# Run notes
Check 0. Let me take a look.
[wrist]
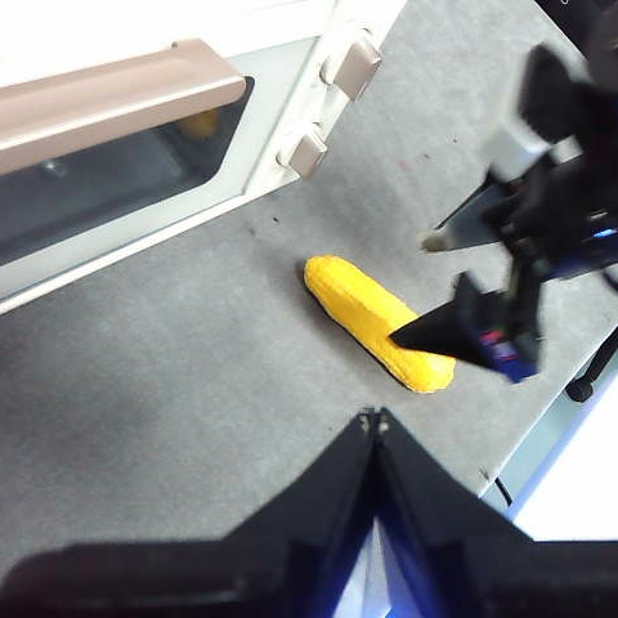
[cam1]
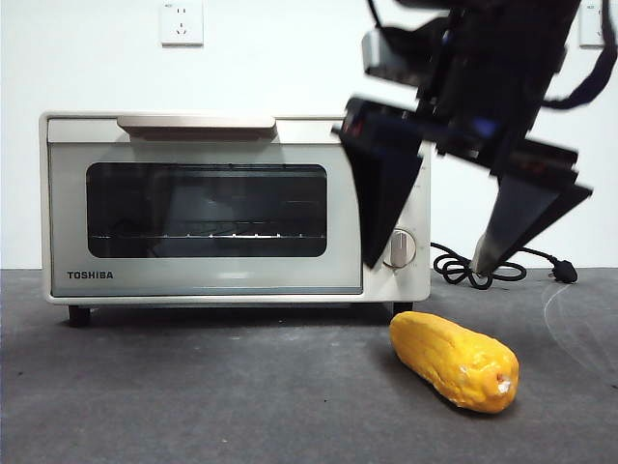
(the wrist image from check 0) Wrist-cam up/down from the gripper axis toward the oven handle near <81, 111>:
Up.
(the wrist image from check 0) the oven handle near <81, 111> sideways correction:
9 centimetres to the left.
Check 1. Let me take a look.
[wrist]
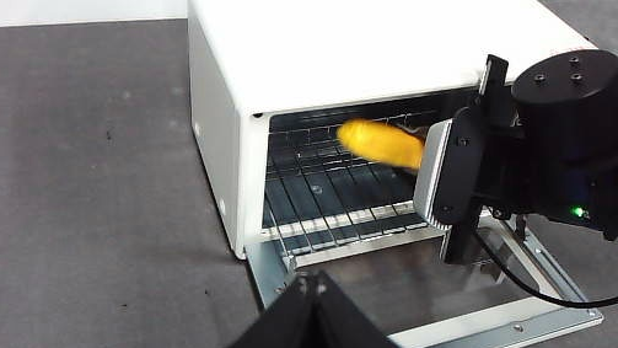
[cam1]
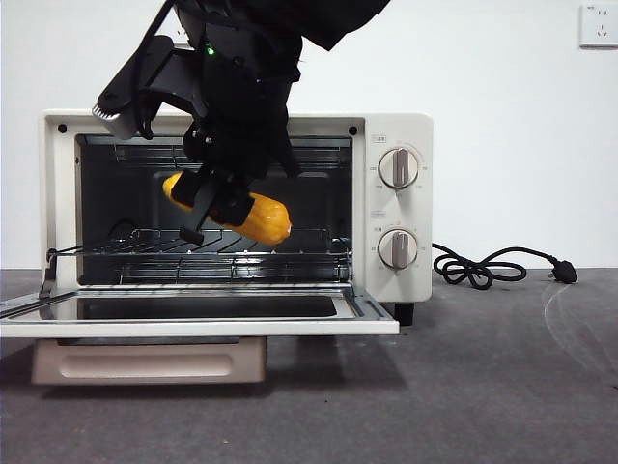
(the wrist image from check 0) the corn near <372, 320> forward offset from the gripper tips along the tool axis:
28 centimetres.
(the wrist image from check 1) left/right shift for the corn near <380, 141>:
5 centimetres to the right.
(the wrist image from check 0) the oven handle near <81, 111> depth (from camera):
19 centimetres.
